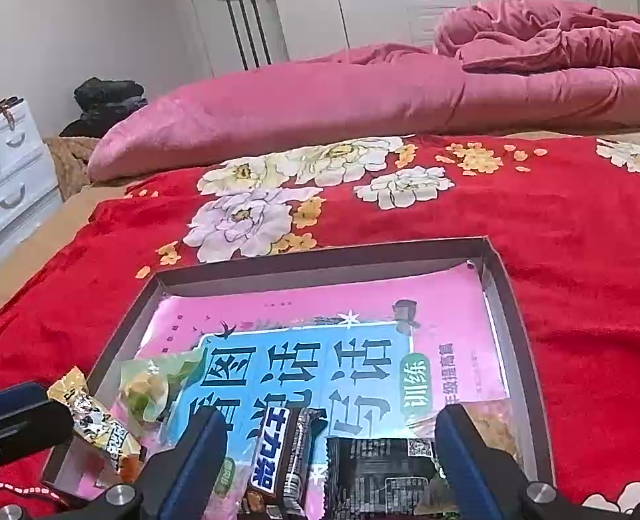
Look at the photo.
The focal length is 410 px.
Q: Which is further into the scene, pixel (305, 226) or pixel (320, 429)? Answer in a sentence.
A: I think pixel (305, 226).
Q: Which is further into the scene, pixel (453, 131) or pixel (164, 238)? Answer in a sentence.
A: I think pixel (453, 131).
Q: Which is further into the scene, pixel (155, 44) or pixel (173, 397)? Answer in a sentence.
A: I think pixel (155, 44).
Q: Give me the range from the camera to pixel (335, 266). Tell me briefly.
A: Approximately 34.5 cm.
Q: how far pixel (164, 238) from pixel (305, 226)
Tell me briefly.
A: Estimated: 18.9 cm.
